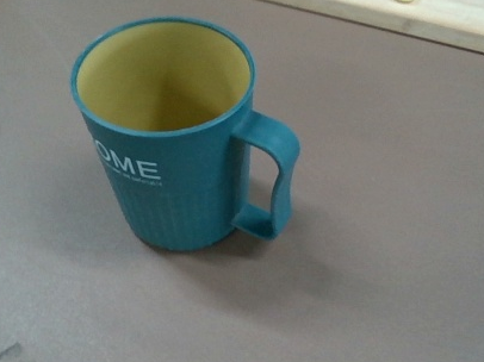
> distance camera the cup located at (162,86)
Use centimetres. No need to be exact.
26 centimetres
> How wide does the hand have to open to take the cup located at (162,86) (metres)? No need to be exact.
0.08 metres
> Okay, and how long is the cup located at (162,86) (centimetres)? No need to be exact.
12 centimetres
